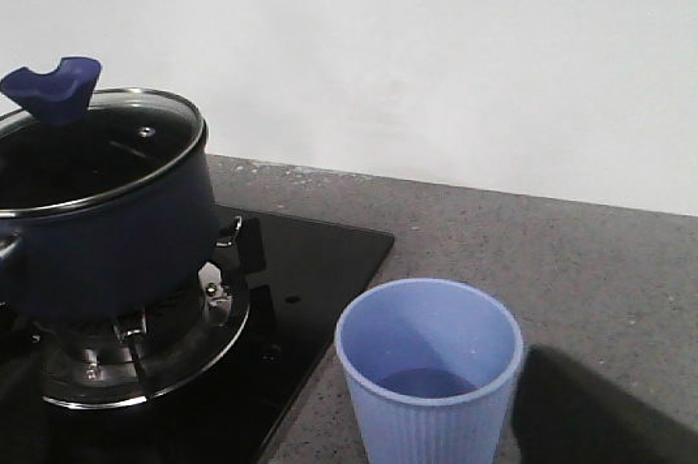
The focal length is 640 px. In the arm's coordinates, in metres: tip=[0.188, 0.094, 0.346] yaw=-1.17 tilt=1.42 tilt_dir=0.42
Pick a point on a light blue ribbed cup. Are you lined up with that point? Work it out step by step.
Light blue ribbed cup: pixel (429, 348)
Where the gripper would land if lowered straight down: below the picture
Error right in the picture ≈ 0.056 m
Error up in the picture ≈ 0.168 m
Picture right, in the arm's axes = (cos(yaw), sin(yaw)) = (cos(-1.17), sin(-1.17)) = (0.390, -0.921)
Picture up, in the arm's axes = (-sin(yaw), cos(yaw)) = (0.921, 0.390)
Move = error right * picture right + error up * picture up = 0.056 * (0.390, -0.921) + 0.168 * (0.921, 0.390) = (0.177, 0.014) m
Target = tip + move = (0.188, 0.094) + (0.177, 0.014) = (0.365, 0.108) m
Distance to move = sqrt(0.177^2 + 0.014^2) = 0.178 m
Lined up (within 0.02 m)? 0.178 >= 0.02, so no
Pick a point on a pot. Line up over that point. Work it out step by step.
Pot: pixel (88, 215)
Where the gripper would land if lowered straight down: below the picture
Error right in the picture ≈ -0.114 m
Error up in the picture ≈ 0.220 m
Picture right, in the arm's axes = (cos(yaw), sin(yaw)) = (cos(-1.17), sin(-1.17)) = (0.390, -0.921)
Picture up, in the arm's axes = (-sin(yaw), cos(yaw)) = (0.921, 0.390)
Move = error right * picture right + error up * picture up = -0.114 * (0.390, -0.921) + 0.220 * (0.921, 0.390) = (0.158, 0.191) m
Target = tip + move = (0.188, 0.094) + (0.158, 0.191) = (0.346, 0.285) m
Distance to move = sqrt(0.158^2 + 0.191^2) = 0.248 m
Lined up already (within 0.02 m)? 0.248 >= 0.02, so no
